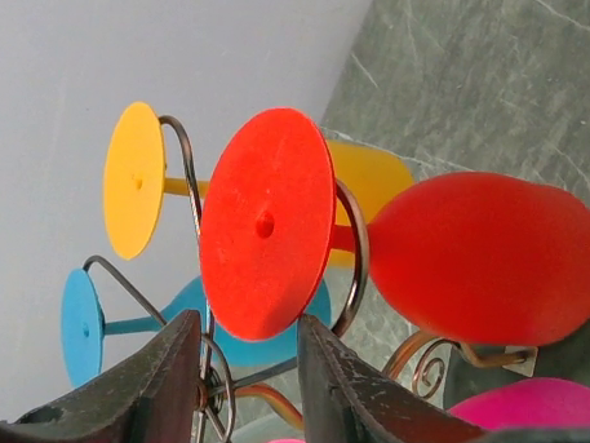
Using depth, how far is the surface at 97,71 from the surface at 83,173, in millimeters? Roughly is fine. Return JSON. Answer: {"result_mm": 105}
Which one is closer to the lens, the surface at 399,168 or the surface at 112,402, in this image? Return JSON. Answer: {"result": "surface at 112,402"}
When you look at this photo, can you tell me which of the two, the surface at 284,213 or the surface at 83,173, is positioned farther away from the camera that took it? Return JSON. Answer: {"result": "surface at 83,173"}
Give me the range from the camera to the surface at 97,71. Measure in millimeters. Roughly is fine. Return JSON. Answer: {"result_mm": 471}
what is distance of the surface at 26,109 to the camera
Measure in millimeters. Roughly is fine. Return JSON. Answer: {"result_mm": 450}
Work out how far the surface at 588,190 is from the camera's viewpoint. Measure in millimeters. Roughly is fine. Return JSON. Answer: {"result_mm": 412}
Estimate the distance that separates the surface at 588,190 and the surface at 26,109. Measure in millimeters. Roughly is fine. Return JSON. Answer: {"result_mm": 481}
